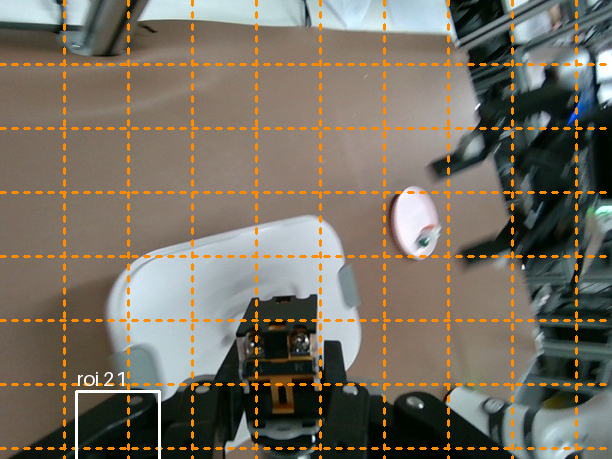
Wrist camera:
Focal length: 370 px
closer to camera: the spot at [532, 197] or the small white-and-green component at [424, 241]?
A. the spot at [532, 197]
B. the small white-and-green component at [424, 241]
A
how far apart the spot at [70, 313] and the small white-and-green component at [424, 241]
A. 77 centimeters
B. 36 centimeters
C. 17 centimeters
A
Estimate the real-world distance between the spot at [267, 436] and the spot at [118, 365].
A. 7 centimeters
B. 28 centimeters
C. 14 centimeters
B
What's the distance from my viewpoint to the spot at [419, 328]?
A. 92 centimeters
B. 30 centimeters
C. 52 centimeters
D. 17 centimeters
A
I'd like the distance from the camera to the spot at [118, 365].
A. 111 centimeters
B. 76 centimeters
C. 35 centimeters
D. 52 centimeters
C
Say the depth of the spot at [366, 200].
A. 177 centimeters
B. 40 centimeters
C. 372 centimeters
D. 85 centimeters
D
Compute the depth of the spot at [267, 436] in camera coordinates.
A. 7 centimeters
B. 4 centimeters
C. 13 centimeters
C
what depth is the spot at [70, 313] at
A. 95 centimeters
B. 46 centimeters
B
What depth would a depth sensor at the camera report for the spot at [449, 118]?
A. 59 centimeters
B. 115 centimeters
B
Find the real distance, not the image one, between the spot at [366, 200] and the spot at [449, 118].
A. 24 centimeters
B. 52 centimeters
B
